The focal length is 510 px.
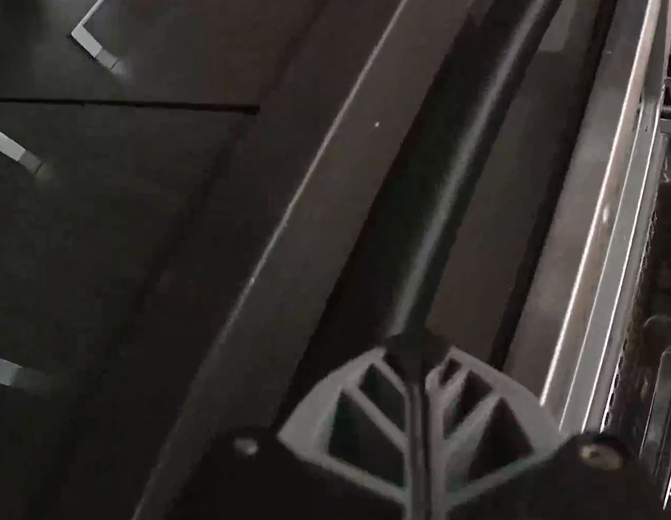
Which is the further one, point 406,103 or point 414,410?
point 406,103

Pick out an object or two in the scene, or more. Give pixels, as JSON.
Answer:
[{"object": "dark bar handle", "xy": [494, 108]}]

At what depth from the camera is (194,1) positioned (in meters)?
0.284

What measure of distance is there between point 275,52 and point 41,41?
31.4cm

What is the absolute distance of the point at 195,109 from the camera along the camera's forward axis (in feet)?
0.736

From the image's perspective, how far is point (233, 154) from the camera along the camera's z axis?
193 mm

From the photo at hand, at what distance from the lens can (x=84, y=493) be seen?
14.3 cm

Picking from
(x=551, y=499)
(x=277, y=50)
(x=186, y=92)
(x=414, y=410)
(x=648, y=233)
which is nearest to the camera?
(x=551, y=499)

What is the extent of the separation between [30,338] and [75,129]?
0.127m

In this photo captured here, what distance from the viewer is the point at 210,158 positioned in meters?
0.199

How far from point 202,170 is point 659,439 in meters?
0.275

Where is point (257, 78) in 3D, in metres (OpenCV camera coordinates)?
(-0.034, -0.076, 0.210)

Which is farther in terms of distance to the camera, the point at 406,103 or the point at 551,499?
the point at 406,103

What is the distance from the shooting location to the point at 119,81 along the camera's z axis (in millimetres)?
280

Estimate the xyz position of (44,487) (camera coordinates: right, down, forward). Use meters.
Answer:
(-0.095, 0.074, 0.164)

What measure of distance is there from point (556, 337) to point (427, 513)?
0.244ft

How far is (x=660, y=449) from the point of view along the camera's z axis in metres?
0.253

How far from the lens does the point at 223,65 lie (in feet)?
0.753
